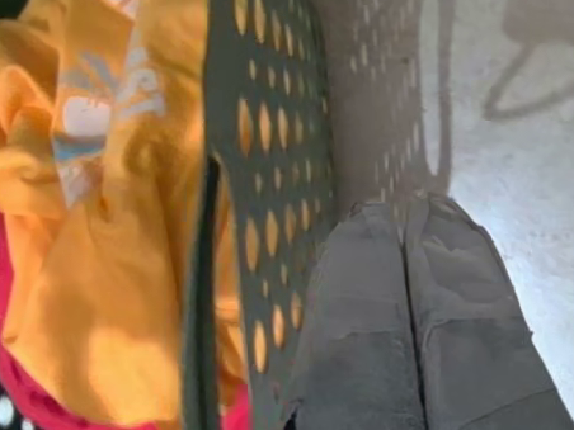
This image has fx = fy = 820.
camera-to-basket wall seen at (x=266, y=178) distance: 0.316 m
distance between the point at (x=564, y=74) and the basket wall seen at (x=266, y=178): 0.273 m
distance from the point at (x=131, y=130) to the point at (x=438, y=150): 0.213 m
farther from viewpoint the point at (x=131, y=130) vs the point at (x=564, y=74): The point at (x=564, y=74)
the point at (x=438, y=150) or the point at (x=196, y=88) in front: The point at (x=196, y=88)
est. distance the point at (x=120, y=253) to the point at (x=173, y=246): 0.026 m
